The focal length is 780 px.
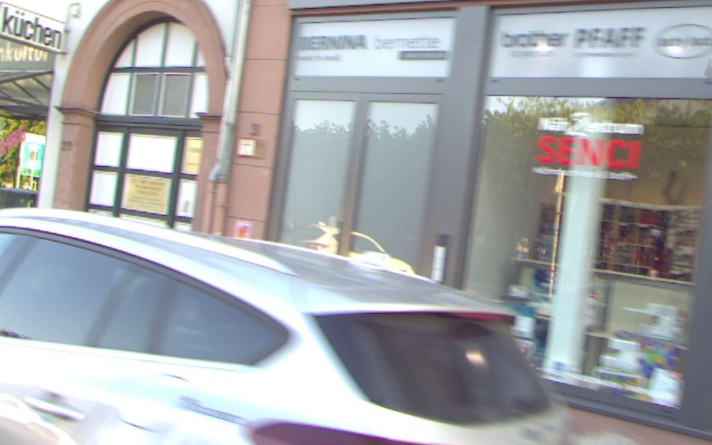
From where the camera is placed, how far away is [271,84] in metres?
8.54

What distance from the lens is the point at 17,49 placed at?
38.2ft

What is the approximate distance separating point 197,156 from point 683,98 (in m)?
5.76

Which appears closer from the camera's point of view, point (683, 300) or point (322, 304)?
point (322, 304)

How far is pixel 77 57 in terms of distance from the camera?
10645mm

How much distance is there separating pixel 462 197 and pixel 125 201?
16.6ft

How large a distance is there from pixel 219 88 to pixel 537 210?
377cm

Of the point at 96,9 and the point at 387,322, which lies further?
the point at 96,9

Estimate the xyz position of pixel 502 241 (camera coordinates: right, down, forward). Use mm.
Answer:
(1533, 192, 7987)

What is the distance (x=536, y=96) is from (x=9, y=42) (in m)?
6.97

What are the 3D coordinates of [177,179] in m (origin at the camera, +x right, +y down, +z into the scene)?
(-2.07, -0.47, 9.66)

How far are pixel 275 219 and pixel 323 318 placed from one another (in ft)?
19.9

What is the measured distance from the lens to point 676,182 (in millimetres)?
8885

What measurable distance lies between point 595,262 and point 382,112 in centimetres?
251

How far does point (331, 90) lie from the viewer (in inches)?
316

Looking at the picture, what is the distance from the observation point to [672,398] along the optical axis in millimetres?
5647

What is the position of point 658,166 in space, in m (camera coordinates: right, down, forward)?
(3.72, -0.67, 9.21)

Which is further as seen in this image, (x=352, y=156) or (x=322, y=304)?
(x=352, y=156)

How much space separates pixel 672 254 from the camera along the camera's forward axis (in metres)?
8.62

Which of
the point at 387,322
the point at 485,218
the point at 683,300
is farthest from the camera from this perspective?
the point at 485,218

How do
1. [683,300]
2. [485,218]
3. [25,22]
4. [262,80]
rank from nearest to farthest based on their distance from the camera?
[683,300], [485,218], [262,80], [25,22]

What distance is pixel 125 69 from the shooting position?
34.6 ft

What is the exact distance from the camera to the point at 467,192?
6.92 meters
